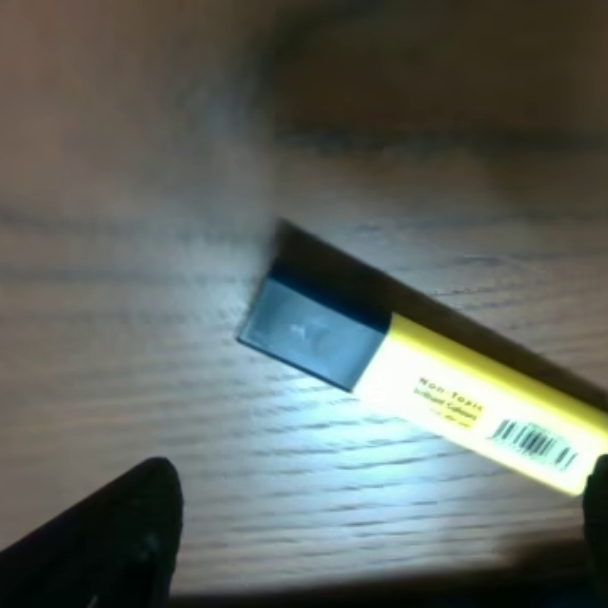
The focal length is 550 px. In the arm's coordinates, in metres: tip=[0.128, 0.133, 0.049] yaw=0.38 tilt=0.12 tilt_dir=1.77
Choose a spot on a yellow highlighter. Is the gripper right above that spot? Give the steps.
Yellow highlighter: at (414, 374)
Spot straight below the gripper: (374, 378)
Error right in the image ≈ 0.010 m
Error up in the image ≈ 0.001 m
Image right, in the arm's axes = (cos(yaw), sin(yaw)) = (cos(0.38), sin(0.38)) = (0.929, 0.371)
Image up, in the arm's axes = (-sin(yaw), cos(yaw)) = (-0.371, 0.929)
Move = error right × image right + error up × image up = 0.010 × (0.929, 0.371) + 0.001 × (-0.371, 0.929) = (0.009, 0.005) m
Target = tip + move = (0.128, 0.133) + (0.009, 0.005) = (0.137, 0.138) m
Length of the move = √(0.009² + 0.005²) = 0.010 m
Lined up (within 0.02 m)? 0.010 < 0.02, so yes
